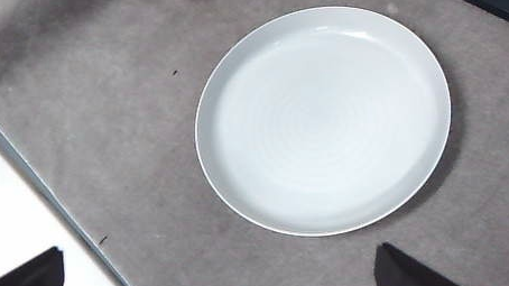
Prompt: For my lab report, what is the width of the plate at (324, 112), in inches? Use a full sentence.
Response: From the image, the width of the plate at (324, 112) is estimated at 7.3 in.

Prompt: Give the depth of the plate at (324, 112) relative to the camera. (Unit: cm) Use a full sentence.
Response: The plate at (324, 112) is at a depth of 38.6 cm.

